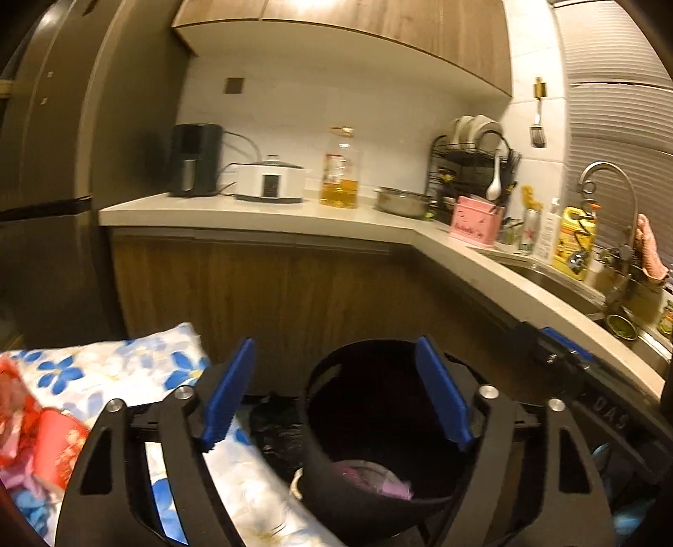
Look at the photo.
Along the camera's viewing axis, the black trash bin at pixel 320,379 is 28.1 centimeters out.
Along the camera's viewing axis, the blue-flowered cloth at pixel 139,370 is 28.0 centimeters out.
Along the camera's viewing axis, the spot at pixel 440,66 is 78.2 centimeters out.
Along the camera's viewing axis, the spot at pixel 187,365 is 31.7 centimeters out.
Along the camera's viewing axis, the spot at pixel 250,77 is 92.2 centimeters out.
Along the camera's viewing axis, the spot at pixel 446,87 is 99.3 centimeters out.
